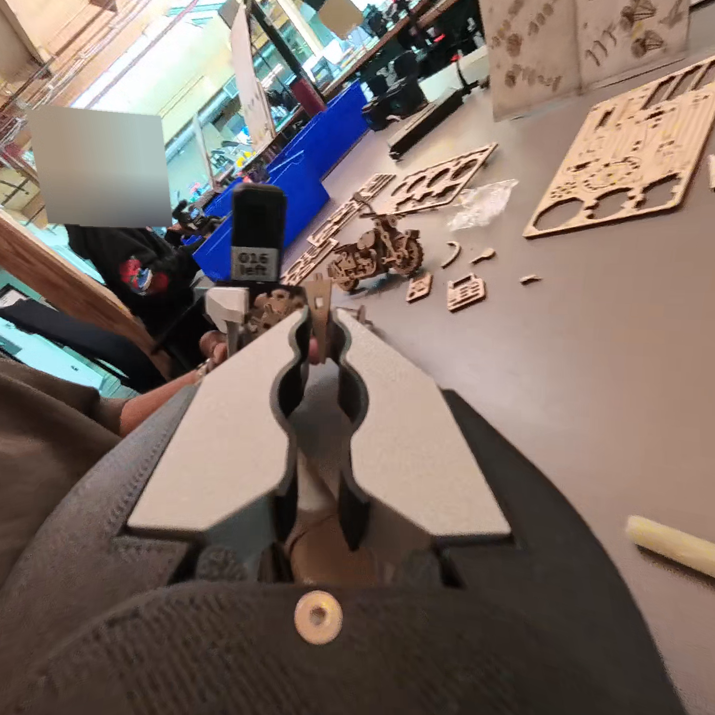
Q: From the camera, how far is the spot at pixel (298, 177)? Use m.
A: 0.74
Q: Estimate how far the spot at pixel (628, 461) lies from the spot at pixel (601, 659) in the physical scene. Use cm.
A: 14
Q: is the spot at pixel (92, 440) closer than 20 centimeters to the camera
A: No
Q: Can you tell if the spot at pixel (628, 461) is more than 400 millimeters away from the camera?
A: No
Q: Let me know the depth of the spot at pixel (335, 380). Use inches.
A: 14
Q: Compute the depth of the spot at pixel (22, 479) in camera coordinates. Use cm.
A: 25
